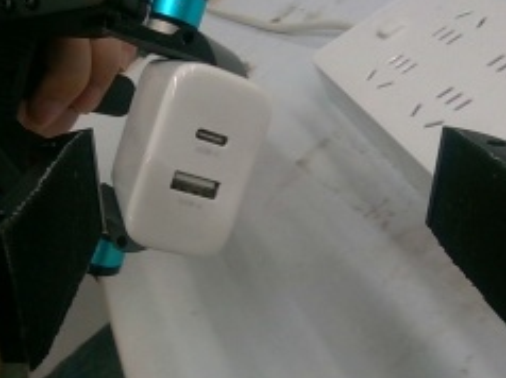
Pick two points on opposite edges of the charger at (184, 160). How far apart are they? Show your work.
Physical size ≈ 5.1 cm
Opposite edges: (156, 247), (216, 66)
Apparent size = √((216 − 156)² + (247 − 66)²) = 191 px
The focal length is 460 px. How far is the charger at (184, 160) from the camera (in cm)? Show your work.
Distance from the camera = focal length × physical size / apparent size = 460 × 5.1 / 191 = 12.3 cm
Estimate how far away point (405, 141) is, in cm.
19.9
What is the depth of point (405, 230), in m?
0.204
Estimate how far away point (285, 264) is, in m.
0.227
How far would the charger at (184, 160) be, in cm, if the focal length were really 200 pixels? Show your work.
Distance from the camera = focal length × physical size / apparent size = 200 × 5.1 / 191 = 5.3 cm
